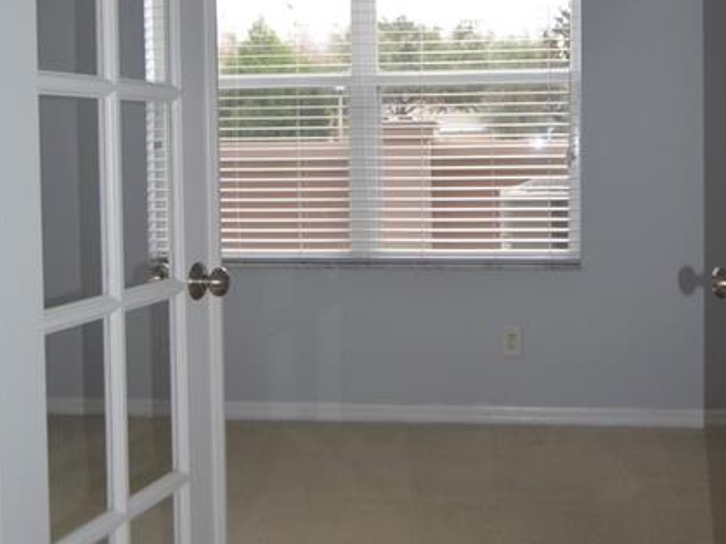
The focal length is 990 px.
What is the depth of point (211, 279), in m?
1.781
